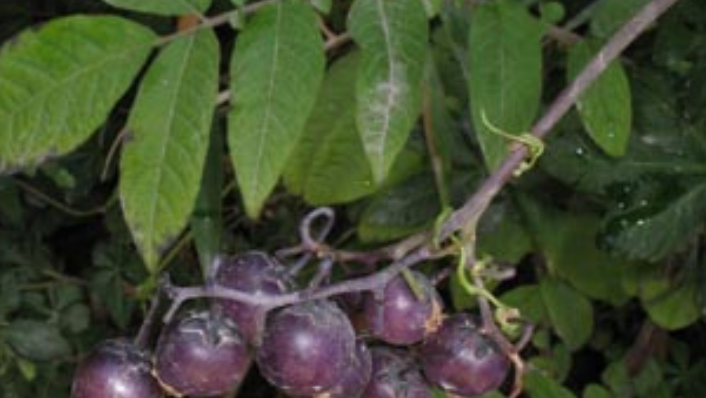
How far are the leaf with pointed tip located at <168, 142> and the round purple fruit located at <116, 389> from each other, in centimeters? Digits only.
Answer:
4.6
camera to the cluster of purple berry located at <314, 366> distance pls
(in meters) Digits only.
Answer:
0.295
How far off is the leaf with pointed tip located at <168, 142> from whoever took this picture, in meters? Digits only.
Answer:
0.327
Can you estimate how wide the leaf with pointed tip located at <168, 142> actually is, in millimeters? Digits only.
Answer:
12
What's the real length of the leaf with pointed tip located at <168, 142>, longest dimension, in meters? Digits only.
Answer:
0.037
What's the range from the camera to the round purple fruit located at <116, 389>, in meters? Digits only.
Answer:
0.303
